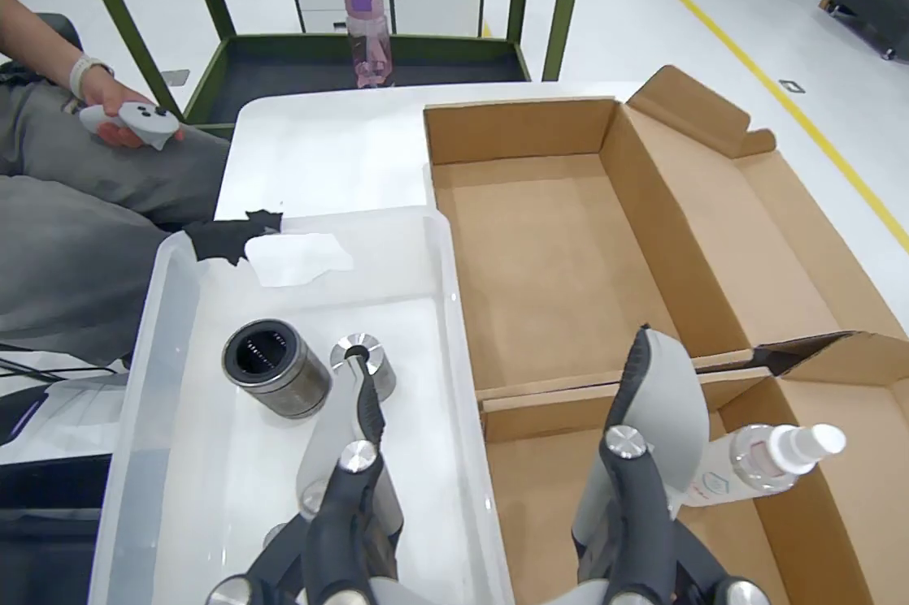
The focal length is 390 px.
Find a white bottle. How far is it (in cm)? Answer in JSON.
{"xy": [757, 460], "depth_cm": 20.2}
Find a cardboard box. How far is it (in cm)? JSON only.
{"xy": [594, 219], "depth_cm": 41.3}
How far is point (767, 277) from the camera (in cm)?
35.1
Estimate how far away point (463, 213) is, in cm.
40.7
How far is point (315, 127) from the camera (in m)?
0.459
